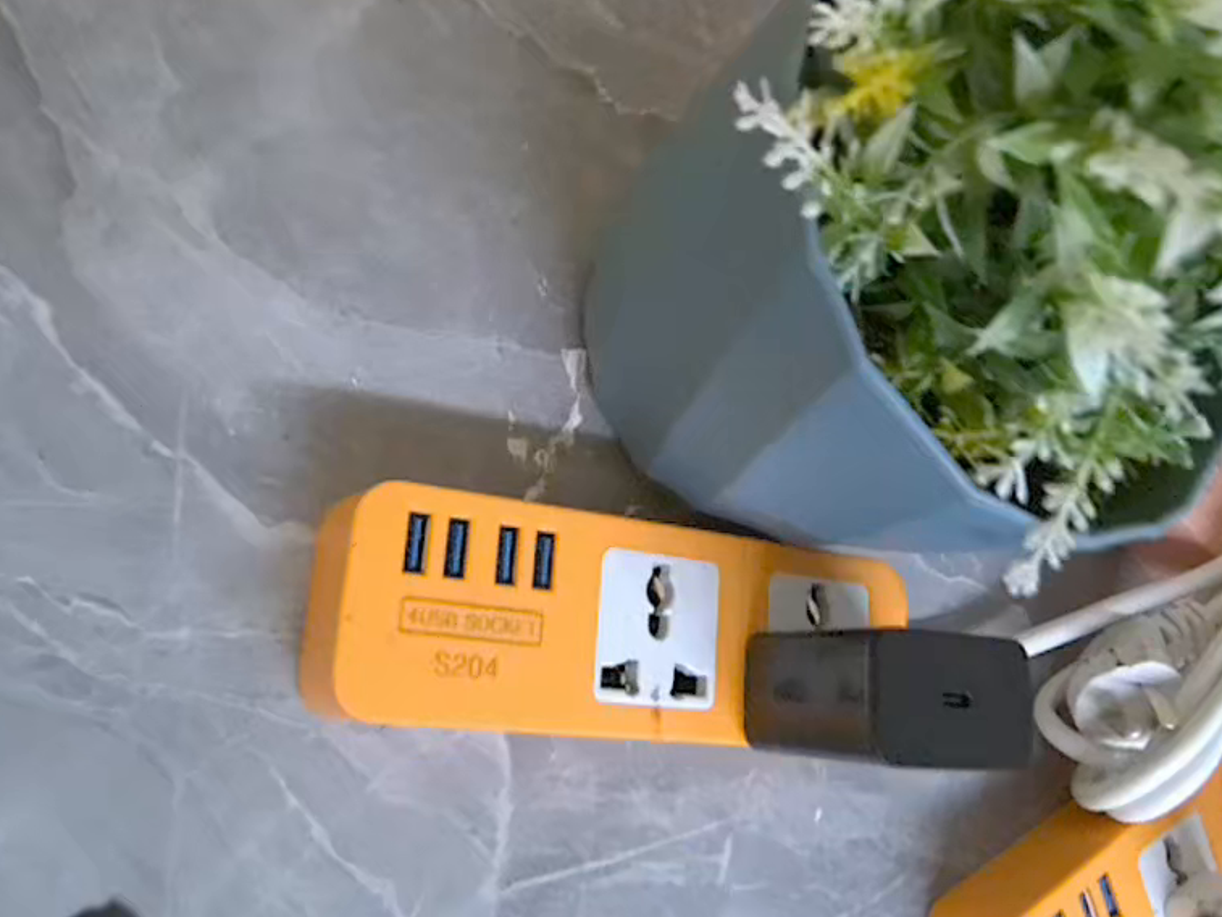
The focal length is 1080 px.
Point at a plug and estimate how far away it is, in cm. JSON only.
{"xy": [920, 698], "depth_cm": 23.8}
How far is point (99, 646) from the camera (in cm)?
23.2
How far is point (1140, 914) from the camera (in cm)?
32.4
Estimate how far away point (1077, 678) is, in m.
0.34
